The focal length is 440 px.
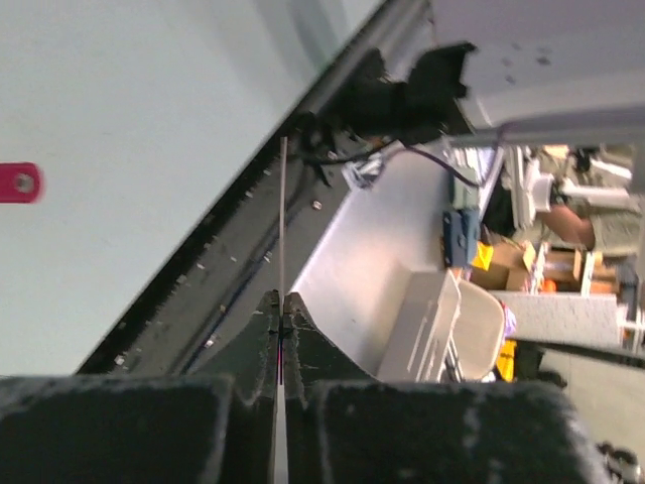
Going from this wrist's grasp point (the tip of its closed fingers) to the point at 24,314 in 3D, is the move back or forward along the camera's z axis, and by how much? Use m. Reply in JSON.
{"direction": "forward", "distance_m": 0.098}

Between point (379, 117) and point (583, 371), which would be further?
point (583, 371)

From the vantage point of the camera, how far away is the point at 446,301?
721mm

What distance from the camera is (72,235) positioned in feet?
0.88

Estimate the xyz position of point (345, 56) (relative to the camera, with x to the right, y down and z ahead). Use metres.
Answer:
(0.026, -0.218, 0.513)

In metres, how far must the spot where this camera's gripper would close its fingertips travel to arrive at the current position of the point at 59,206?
0.19

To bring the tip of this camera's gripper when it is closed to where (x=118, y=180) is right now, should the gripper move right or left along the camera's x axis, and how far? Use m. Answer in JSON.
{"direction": "left", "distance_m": 0.128}

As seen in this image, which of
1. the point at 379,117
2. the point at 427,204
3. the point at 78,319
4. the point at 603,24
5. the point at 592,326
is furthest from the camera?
the point at 592,326

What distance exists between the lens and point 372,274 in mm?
624

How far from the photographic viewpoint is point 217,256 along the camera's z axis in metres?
0.37

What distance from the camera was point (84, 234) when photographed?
0.898 ft

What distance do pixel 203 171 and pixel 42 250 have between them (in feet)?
0.46

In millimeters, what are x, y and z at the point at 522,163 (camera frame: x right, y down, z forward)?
(587, -231, 1328)

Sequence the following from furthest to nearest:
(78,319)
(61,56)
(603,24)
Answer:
(603,24) → (78,319) → (61,56)

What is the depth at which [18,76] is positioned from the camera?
233 mm

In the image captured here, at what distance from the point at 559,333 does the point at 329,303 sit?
3.55m

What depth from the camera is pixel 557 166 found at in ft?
4.48

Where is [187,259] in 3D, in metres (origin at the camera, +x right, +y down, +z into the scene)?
(-0.111, 0.015, 0.348)

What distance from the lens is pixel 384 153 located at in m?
0.61

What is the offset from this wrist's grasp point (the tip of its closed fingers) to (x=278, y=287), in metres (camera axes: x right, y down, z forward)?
(-0.032, 0.028, 0.295)

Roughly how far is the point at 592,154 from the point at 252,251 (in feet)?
3.98

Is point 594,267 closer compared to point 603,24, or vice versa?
point 603,24

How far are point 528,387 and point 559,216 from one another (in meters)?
1.56

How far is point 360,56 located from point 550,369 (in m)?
3.84

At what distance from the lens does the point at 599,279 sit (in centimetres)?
360.5

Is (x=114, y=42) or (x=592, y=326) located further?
(x=592, y=326)

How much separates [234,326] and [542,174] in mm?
1253
